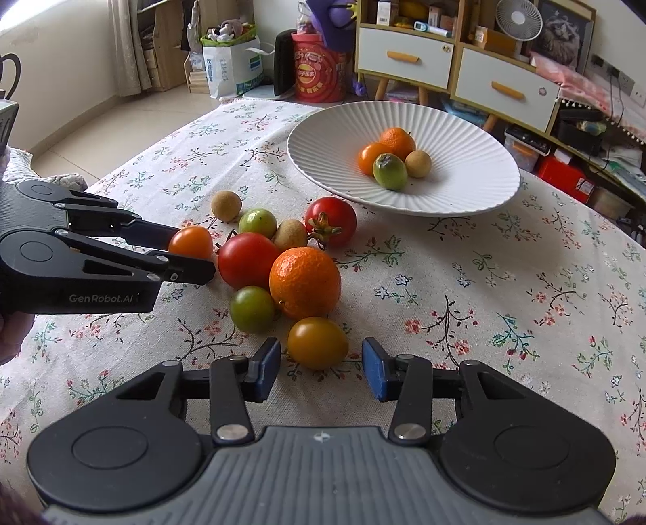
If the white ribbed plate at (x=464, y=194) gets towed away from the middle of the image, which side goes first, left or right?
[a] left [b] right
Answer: [b] right
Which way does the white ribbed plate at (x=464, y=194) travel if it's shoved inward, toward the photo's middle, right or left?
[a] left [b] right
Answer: [a] left
